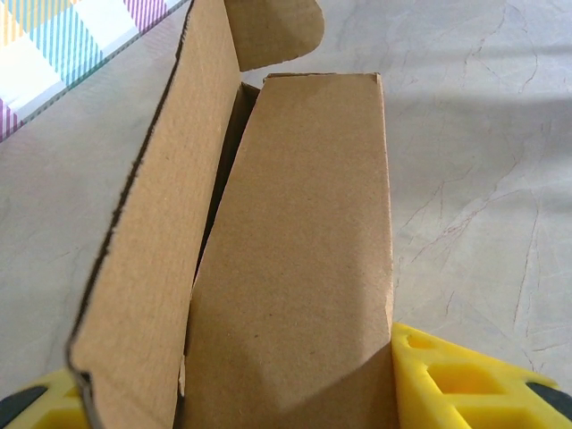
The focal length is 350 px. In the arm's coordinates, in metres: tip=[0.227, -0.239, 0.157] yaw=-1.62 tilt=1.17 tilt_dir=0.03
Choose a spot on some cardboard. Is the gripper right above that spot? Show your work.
Cardboard: at (155, 272)
Where the gripper would land: (283, 348)
Error right in the image ~ -0.016 m
Error up in the image ~ 0.000 m
Image right, in the arm's axes = (cos(yaw), sin(yaw)) = (cos(-1.62), sin(-1.62)) = (-0.049, -0.999)
Image up, in the arm's axes = (-sin(yaw), cos(yaw)) = (0.999, -0.049)
Move = error right * image right + error up * image up = -0.016 * (-0.049, -0.999) + 0.000 * (0.999, -0.049) = (0.001, 0.016) m
New position = tip + move = (0.227, -0.239) + (0.001, 0.016) = (0.228, -0.223) m
Length of the move = sqrt(0.001**2 + 0.016**2) = 0.016 m
Lined up (within 0.02 m)? 0.016 < 0.02, so yes
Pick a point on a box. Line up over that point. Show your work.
Box: at (253, 210)
Where the gripper would land: (283, 348)
Error right in the image ~ -0.006 m
Error up in the image ~ 0.034 m
Image right, in the arm's axes = (cos(yaw), sin(yaw)) = (cos(-1.62), sin(-1.62)) = (-0.049, -0.999)
Image up, in the arm's axes = (-sin(yaw), cos(yaw)) = (0.999, -0.049)
Move = error right * image right + error up * image up = -0.006 * (-0.049, -0.999) + 0.034 * (0.999, -0.049) = (0.034, 0.004) m
New position = tip + move = (0.227, -0.239) + (0.034, 0.004) = (0.261, -0.235) m
Length of the move = sqrt(0.034**2 + 0.004**2) = 0.034 m
Lined up before the move (within 0.02 m)? 0.034 >= 0.02, so no
